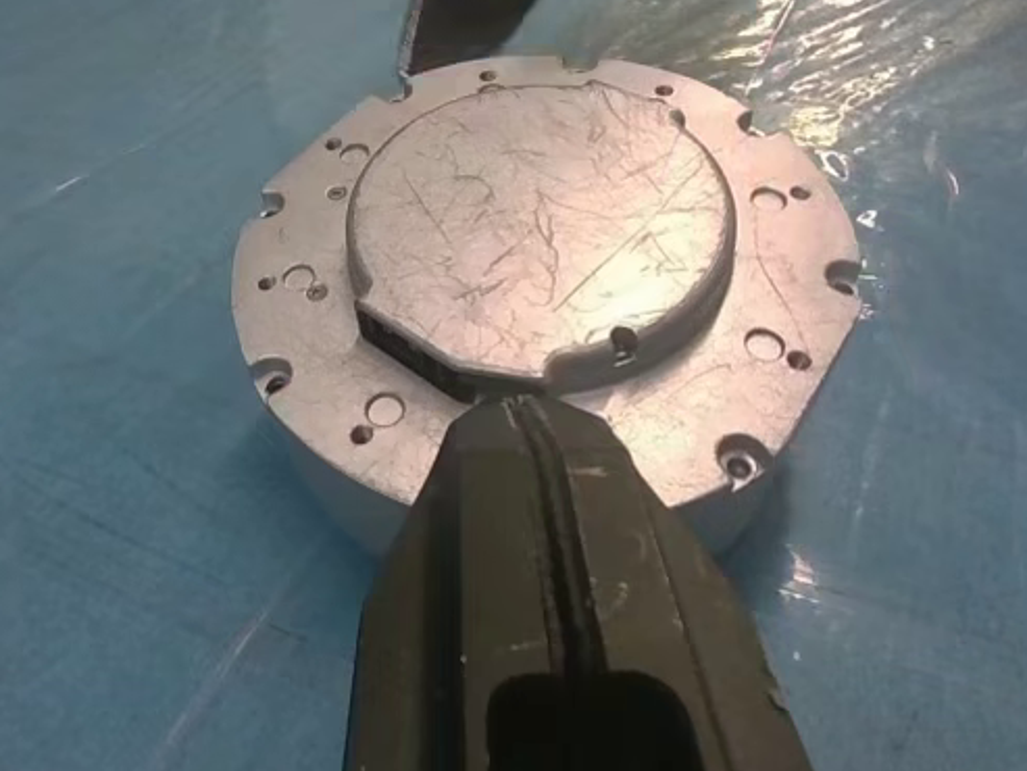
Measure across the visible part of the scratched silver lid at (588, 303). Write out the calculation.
Real size ≈ 9.1 cm
Edge pixels: (234, 301), (857, 305)
Size in pixels = √((857 − 234)² + (305 − 301)²) = 623 px
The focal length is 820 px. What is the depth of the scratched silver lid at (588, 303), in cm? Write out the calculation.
Depth = focal length × real size ÷ size in pixels = 820 × 9.1 ÷ 623 = 12.0 cm
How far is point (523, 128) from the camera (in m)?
0.136
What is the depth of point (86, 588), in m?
0.135
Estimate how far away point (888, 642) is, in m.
0.117
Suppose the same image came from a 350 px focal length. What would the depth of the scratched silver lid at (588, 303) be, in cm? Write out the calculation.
Depth = focal length × real size ÷ size in pixels = 350 × 9.1 ÷ 623 = 5.1 cm
